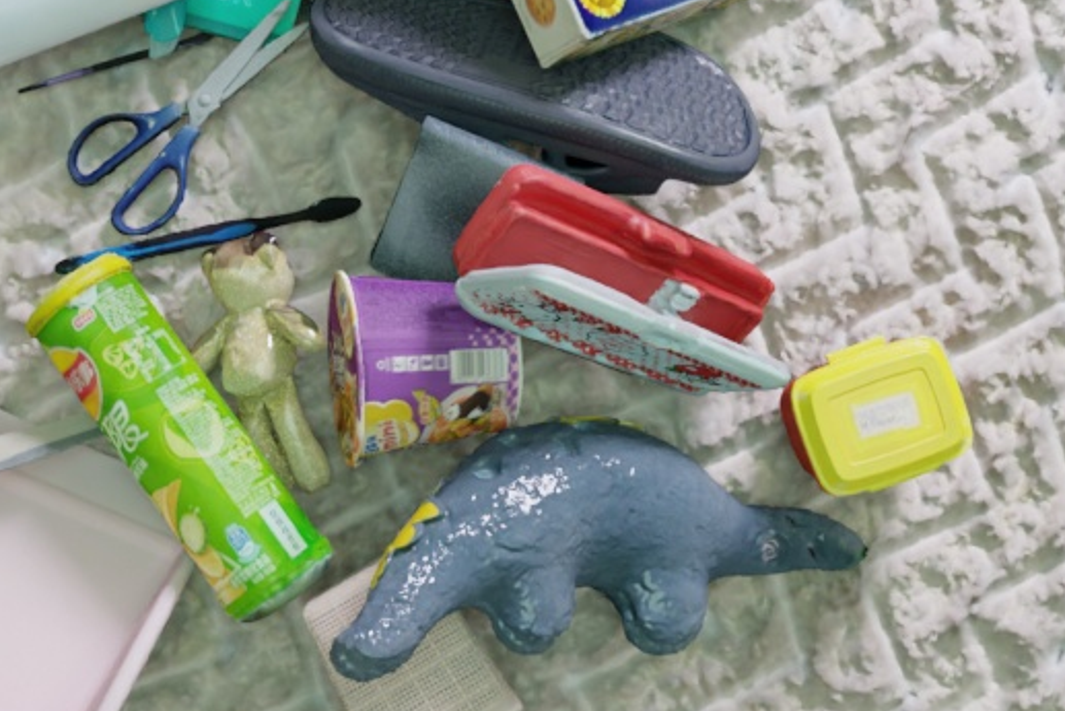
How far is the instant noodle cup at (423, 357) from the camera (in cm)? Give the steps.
Edge pixels: (329, 368), (521, 368)
True span parallel to the image plane ≈ 11.0 cm
Apparent span = 521 - 329 = 192 px
Focal length ≈ 1890 px
Depth = focal length × true span / apparent span = 1890 × 11.0 / 192 = 108.3 cm
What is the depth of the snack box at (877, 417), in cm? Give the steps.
Edge pixels: (791, 447), (958, 382)
True span parallel to the image plane ≈ 10.3 cm
Apparent span = √((958 - 791)² + (447 - 382)²) = 179 px
Depth = focal length × true span / apparent span = 1890 × 10.3 / 179 = 108.8 cm
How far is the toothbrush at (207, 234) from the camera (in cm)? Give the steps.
Edge pixels: (53, 269), (361, 201)
True span parallel to the image plane ≈ 19.0 cm
Apparent span = √((361 - 53)² + (269 - 201)²) = 315 px
Depth = focal length × true span / apparent span = 1890 × 19.0 / 315 = 114.0 cm
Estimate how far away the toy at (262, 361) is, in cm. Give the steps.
Edge pixels: (217, 246), (326, 487)
True span parallel to the image plane ≈ 15.5 cm
Apparent span = √((326 - 217)² + (487 - 246)²) = 265 px
Depth = focal length × true span / apparent span = 1890 × 15.5 / 265 = 110.5 cm
